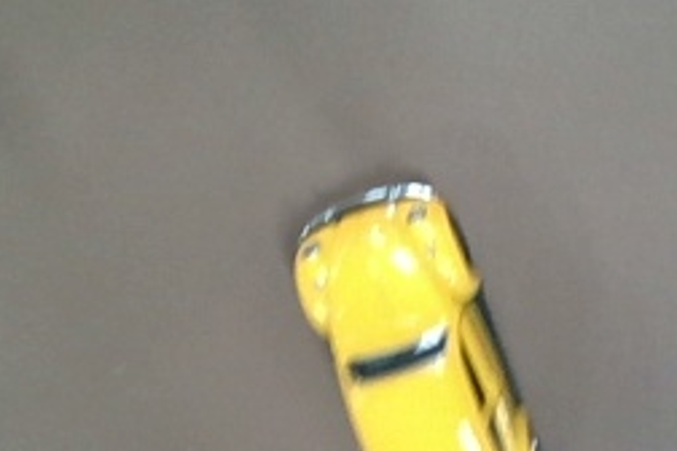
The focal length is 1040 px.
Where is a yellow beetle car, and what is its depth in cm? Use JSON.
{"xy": [417, 377], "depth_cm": 27.7}
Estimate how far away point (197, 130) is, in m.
0.288
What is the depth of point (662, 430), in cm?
30.6
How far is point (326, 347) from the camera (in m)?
0.307
